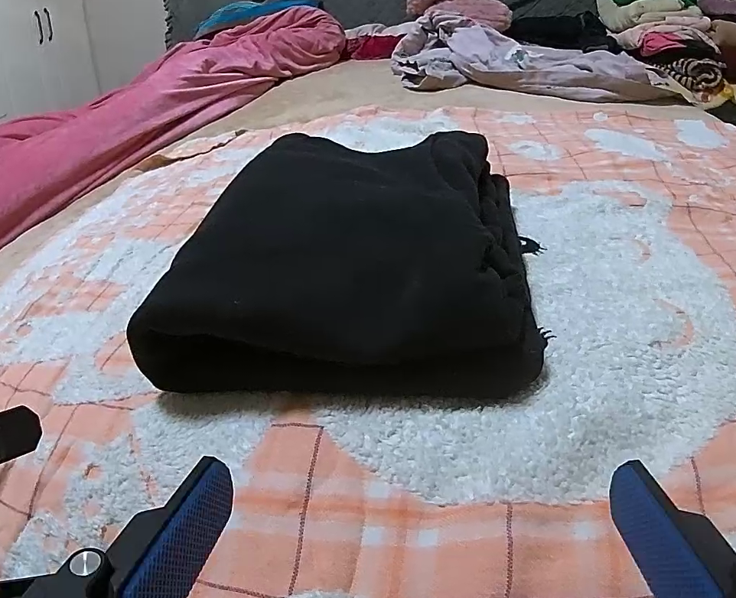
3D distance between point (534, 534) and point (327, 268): 0.146 m
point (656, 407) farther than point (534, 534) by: 0.028 m
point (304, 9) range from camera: 1.537 m
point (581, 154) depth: 0.460 m
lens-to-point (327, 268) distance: 0.220 m
